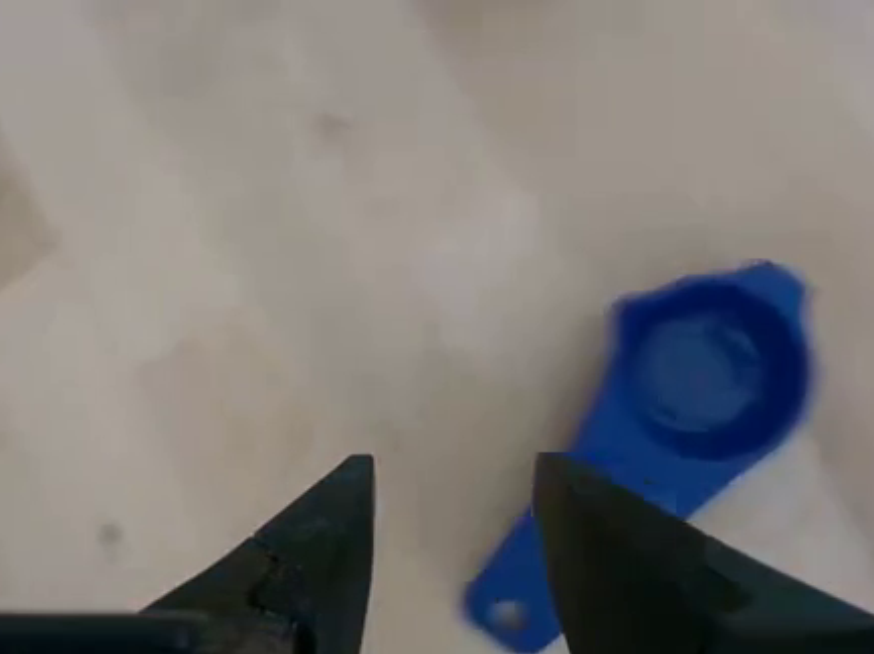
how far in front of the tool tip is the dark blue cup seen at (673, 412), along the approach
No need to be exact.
7 centimeters
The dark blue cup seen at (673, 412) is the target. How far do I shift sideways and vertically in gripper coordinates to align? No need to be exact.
7 centimeters right; 2 centimeters down
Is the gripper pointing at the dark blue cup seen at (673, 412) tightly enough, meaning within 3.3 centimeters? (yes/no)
No
